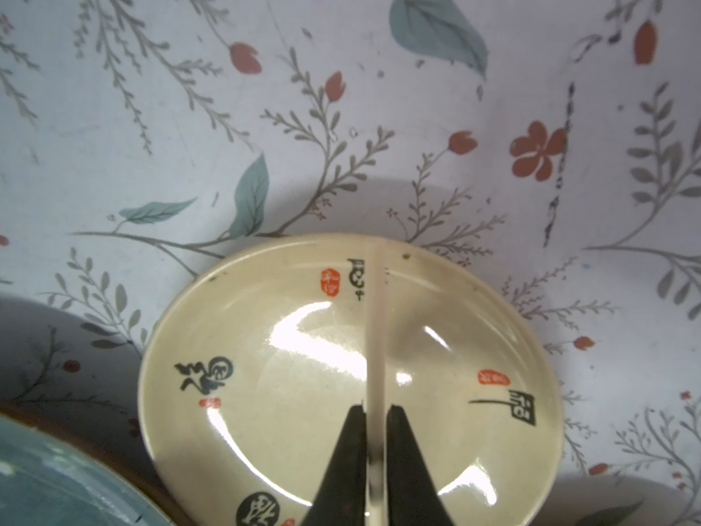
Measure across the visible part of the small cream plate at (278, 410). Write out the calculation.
Physical size ≈ 14.2 cm
Edges: (139, 379), (556, 379)
Size in the image = 556 - 139 = 417 px
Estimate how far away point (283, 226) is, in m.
0.103
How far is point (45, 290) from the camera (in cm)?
11.5
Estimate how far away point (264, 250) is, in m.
0.088
